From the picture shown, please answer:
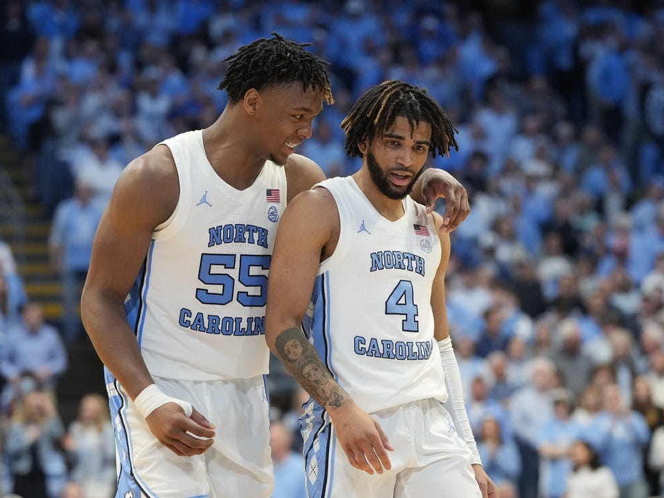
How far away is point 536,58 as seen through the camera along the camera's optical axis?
2083 centimetres

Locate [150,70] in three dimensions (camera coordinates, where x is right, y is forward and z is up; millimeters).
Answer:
(-2664, 16267, 2614)

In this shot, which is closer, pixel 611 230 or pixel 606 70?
pixel 611 230

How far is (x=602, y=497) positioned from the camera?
37.0 ft

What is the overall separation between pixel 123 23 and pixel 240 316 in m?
13.2

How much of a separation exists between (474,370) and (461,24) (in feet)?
32.5

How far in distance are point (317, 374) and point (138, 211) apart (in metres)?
1.00

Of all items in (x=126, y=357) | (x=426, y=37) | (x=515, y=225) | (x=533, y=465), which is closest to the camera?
(x=126, y=357)

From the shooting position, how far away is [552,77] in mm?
20804

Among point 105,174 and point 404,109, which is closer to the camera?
point 404,109

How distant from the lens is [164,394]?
179 inches

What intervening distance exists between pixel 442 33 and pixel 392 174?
15.4 meters

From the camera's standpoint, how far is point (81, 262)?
1366 cm

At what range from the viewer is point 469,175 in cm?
1670

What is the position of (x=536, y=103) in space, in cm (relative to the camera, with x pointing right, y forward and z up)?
(352, 1910, 250)

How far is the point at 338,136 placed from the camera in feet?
54.3

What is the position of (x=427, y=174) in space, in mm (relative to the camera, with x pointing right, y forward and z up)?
(451, 5217, 351)

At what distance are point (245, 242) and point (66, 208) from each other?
30.5 ft

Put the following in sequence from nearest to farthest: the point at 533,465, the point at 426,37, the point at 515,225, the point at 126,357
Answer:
the point at 126,357 < the point at 533,465 < the point at 515,225 < the point at 426,37

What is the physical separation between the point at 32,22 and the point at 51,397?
7118mm

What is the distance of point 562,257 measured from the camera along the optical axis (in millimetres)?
15862

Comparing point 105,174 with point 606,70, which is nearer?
point 105,174

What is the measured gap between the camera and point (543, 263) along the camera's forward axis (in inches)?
620
